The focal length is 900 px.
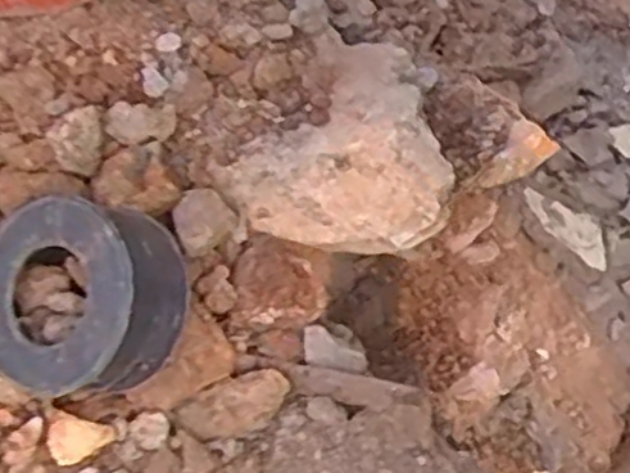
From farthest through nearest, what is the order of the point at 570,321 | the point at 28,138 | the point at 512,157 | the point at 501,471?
the point at 570,321 > the point at 501,471 > the point at 512,157 > the point at 28,138

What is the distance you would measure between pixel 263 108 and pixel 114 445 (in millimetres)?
177

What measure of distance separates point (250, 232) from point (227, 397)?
0.089 metres

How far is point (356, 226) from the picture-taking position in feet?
1.471

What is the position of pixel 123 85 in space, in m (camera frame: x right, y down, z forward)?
(-0.095, -0.075, 0.449)

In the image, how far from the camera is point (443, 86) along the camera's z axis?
54.0 cm

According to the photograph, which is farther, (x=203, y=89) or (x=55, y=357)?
(x=203, y=89)

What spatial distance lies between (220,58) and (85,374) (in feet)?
0.595

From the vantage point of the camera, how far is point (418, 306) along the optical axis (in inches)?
24.16

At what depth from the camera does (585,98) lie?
786 mm

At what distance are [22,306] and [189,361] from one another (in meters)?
0.078

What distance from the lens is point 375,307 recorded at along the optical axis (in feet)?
1.921

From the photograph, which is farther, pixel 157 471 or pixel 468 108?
pixel 468 108

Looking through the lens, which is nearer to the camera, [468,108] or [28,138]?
[28,138]

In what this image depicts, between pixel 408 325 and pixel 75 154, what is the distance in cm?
27.7

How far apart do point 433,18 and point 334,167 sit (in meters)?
0.275

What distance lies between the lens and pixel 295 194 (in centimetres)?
44.3

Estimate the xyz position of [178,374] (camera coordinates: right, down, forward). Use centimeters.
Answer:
(-6.1, 6.2, 40.5)

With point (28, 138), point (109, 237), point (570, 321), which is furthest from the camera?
point (570, 321)

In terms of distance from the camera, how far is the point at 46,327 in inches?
15.56

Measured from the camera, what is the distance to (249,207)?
452 millimetres

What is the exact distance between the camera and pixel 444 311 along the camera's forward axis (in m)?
0.616

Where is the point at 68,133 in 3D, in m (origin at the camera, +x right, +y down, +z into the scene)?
(-0.114, -0.048, 0.418)
